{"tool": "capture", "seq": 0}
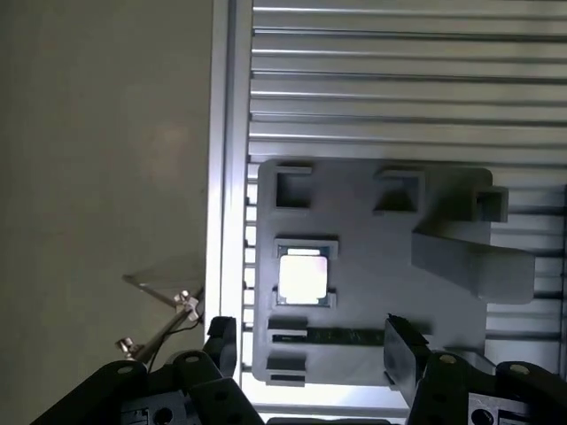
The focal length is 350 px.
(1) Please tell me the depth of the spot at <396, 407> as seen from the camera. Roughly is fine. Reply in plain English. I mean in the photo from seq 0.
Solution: 333 mm or so.
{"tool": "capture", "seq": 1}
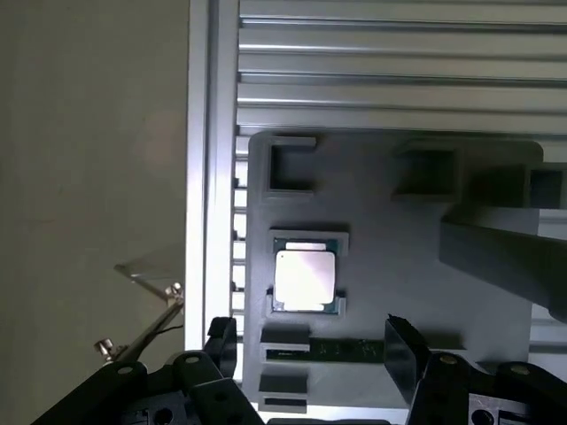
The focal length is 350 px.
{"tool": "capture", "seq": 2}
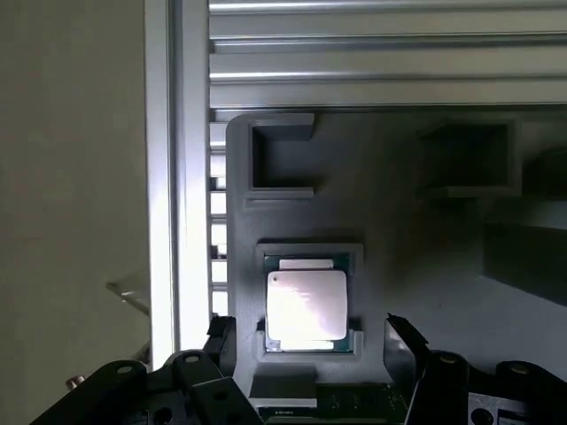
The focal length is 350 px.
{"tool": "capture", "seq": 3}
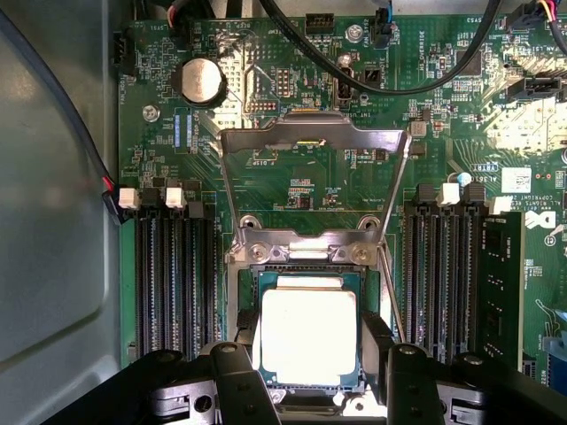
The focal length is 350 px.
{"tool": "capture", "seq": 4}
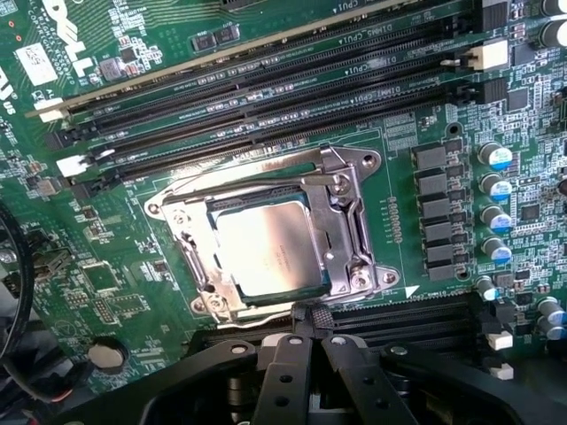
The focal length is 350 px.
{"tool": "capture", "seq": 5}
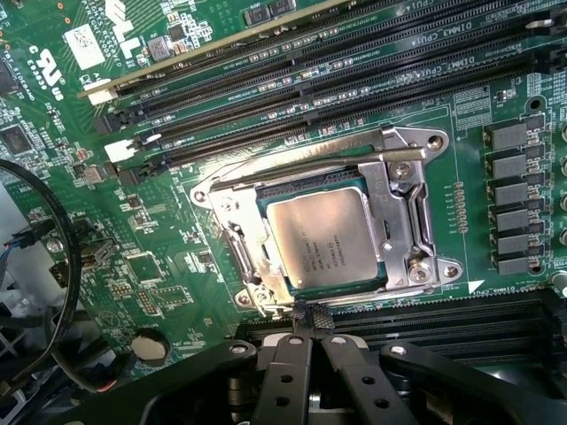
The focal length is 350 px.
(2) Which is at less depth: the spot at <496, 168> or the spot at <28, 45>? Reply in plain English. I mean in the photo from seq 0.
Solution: Closer: the spot at <496, 168>
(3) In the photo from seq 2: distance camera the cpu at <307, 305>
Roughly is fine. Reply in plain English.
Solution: I'd estimate 183 mm.
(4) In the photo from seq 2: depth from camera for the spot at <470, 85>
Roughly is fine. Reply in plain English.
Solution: The camera is 197 mm from the spot at <470, 85>.
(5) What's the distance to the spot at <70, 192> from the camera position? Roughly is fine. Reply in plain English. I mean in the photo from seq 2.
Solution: It's about 1085 mm away.
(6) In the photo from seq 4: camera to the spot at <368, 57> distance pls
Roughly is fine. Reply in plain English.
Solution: Somewhere near 119 mm.
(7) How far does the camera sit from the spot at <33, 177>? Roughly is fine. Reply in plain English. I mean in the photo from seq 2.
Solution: Around 1089 mm.
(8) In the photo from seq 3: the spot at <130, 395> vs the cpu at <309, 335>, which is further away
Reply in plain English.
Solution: The cpu at <309, 335> sits farther back.
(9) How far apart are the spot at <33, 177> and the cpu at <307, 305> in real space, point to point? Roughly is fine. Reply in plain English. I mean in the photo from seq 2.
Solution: It's about 1222 mm.
